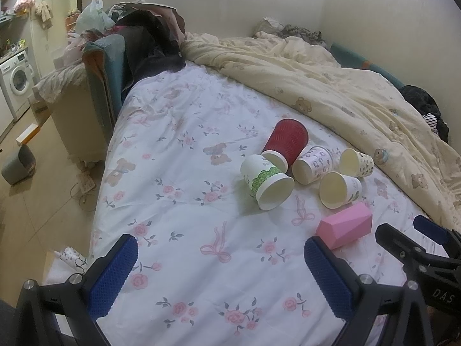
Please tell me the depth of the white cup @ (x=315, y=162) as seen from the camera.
34.8 centimetres
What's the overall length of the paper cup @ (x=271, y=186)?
9.8 centimetres
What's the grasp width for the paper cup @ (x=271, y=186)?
6.1 centimetres
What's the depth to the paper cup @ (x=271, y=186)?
29.2 centimetres
